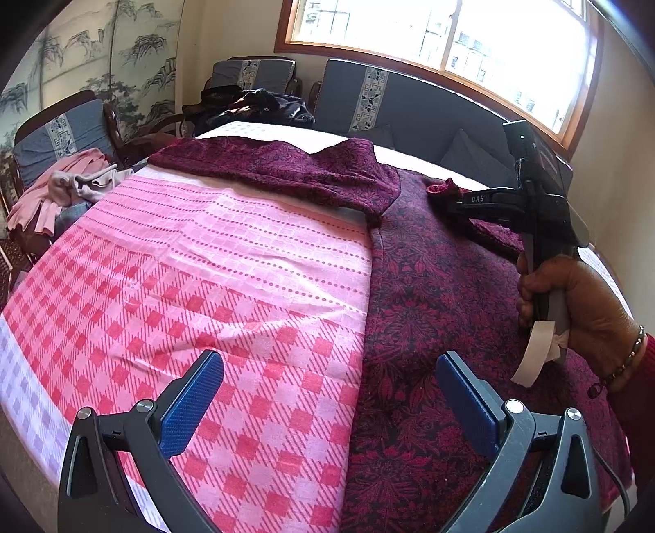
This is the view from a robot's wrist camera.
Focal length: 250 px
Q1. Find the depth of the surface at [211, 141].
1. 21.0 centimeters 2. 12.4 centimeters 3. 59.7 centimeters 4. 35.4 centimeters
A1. 4

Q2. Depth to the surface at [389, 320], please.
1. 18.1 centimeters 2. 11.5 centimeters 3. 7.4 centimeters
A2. 1

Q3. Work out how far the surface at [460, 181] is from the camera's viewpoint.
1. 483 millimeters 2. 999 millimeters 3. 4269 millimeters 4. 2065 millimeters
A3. 1

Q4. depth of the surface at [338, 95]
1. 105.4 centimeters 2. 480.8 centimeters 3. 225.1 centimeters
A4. 1

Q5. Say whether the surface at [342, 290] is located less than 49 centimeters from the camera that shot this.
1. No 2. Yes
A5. 2

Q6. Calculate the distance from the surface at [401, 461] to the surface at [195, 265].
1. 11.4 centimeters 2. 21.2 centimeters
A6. 2

